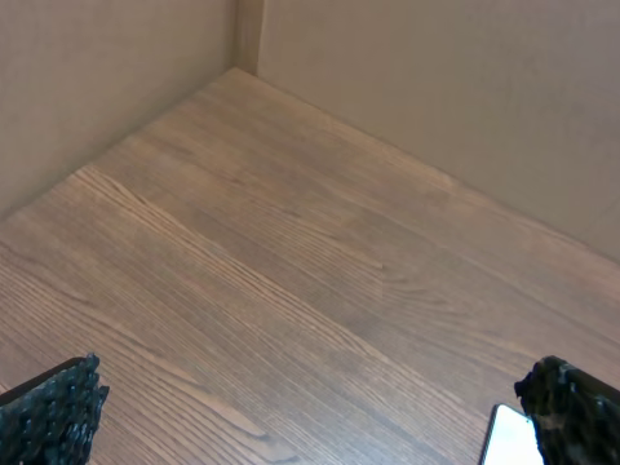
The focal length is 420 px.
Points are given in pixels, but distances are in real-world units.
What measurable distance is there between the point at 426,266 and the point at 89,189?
0.517m

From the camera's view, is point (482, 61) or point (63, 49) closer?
point (63, 49)

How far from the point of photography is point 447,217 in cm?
69.7

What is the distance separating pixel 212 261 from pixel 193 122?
29.5 centimetres

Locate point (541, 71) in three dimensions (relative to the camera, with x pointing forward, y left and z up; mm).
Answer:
(587, -322, 224)

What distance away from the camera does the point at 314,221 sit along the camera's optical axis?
2.124 ft

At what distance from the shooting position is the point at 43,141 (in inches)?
22.57

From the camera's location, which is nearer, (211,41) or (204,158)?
(204,158)

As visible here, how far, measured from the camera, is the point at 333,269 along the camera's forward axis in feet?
1.969

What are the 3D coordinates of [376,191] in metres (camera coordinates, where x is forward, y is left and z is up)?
(0.707, -0.111, 0.068)

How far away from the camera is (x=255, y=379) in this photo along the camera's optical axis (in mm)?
492

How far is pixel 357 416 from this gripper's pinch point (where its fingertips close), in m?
0.431

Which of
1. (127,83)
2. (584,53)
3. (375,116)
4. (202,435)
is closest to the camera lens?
(202,435)

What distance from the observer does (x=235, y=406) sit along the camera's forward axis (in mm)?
470

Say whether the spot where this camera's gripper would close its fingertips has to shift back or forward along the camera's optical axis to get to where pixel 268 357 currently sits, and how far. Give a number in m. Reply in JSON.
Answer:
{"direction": "forward", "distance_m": 0.414}

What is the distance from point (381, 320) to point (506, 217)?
0.319 metres

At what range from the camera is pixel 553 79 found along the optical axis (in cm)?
58.5

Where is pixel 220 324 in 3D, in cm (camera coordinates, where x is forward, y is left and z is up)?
(52.5, 11.3, -11.6)

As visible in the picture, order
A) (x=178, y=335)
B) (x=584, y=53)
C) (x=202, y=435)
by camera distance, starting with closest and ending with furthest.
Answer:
1. (x=202, y=435)
2. (x=178, y=335)
3. (x=584, y=53)

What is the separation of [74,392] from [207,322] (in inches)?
18.06

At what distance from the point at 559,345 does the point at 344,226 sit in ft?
1.125

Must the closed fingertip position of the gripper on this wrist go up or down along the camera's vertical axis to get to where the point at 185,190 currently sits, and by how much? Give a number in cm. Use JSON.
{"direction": "up", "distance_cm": 9.9}

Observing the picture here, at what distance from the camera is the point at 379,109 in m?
0.754

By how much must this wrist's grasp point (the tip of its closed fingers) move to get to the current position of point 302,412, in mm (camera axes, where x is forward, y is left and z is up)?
(382, 5, -172)

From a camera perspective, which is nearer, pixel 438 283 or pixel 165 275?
pixel 165 275

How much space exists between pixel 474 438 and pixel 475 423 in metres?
0.018

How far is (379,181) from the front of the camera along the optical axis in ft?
2.373
